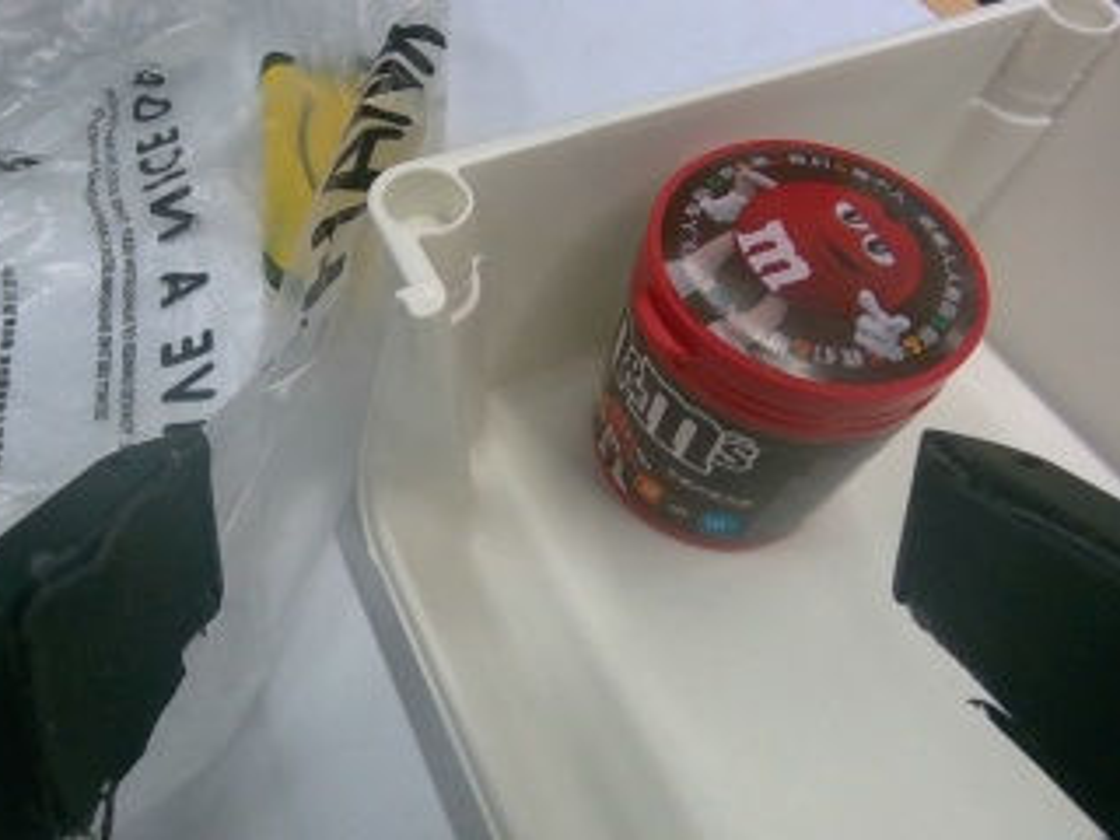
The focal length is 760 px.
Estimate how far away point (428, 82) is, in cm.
21.2
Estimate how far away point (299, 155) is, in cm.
23.6
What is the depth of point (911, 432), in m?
0.21
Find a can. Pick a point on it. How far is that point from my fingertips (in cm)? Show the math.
Where the fingertips would meet: at (552, 463), depth ≈ 11.2 cm
Can: at (806, 316), depth ≈ 13.3 cm
Forward = object depth − fingertip depth = 13.3 − 11.2 = 2.1 cm
Right of the fingertips ≈ 4.6 cm
Down from the fingertips ≈ -2.4 cm
Total distance = √(forward² + right² + down²) = √(2.1² + 4.6² + (-2.4)²) = 5.6 cm
